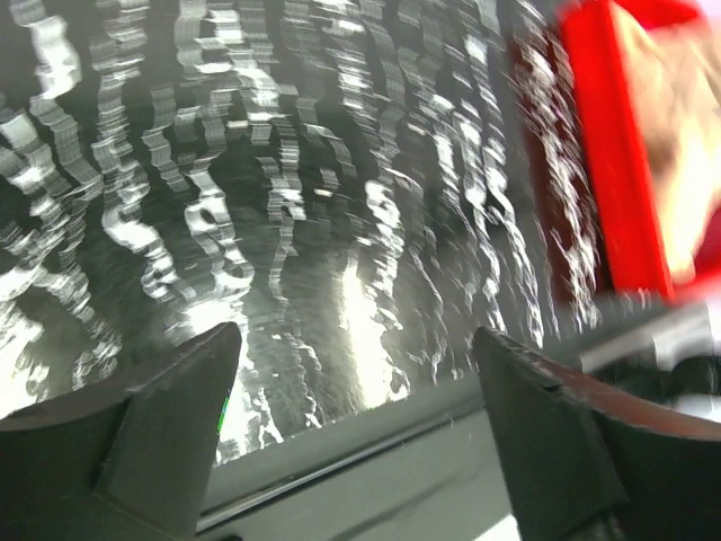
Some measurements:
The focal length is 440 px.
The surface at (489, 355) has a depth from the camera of 14 centimeters.
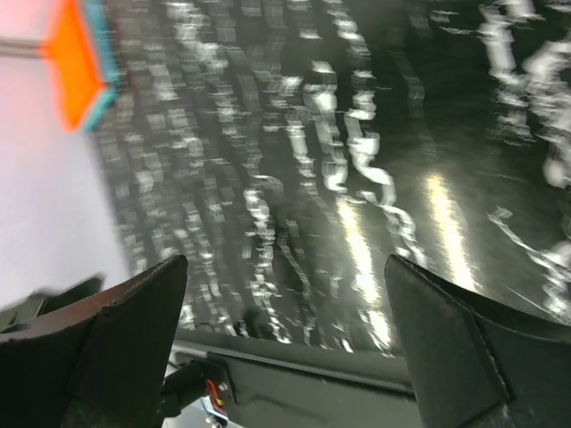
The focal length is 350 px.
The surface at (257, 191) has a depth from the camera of 42 centimeters.
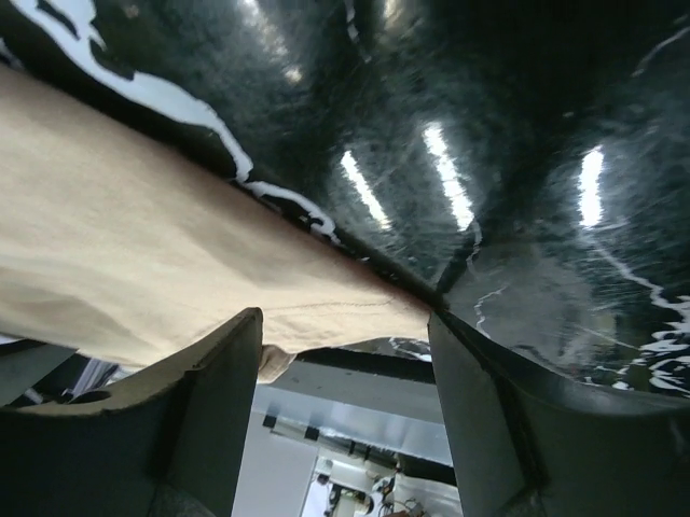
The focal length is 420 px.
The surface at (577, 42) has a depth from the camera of 6 centimeters.
